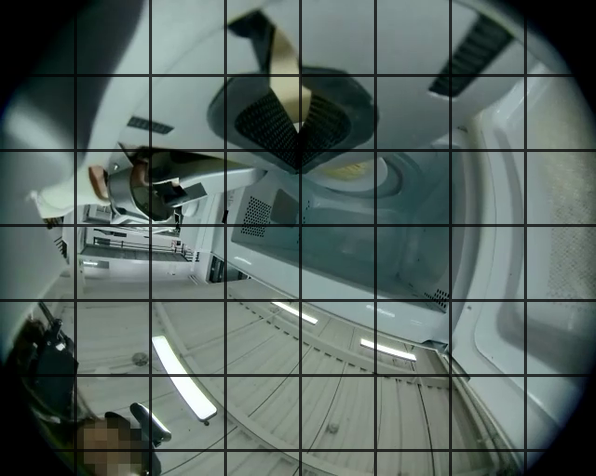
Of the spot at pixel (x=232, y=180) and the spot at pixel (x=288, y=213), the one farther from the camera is the spot at pixel (x=288, y=213).
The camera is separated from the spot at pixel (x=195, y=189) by 3.8 in.
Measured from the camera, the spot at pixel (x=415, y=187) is 7.7 in away.
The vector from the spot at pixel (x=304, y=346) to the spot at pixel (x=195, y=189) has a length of 132.2 in.
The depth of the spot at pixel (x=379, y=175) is 6.9 in.
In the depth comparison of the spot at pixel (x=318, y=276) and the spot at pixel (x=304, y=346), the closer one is the spot at pixel (x=318, y=276).
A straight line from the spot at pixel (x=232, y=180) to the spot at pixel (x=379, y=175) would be 7.6 in long.
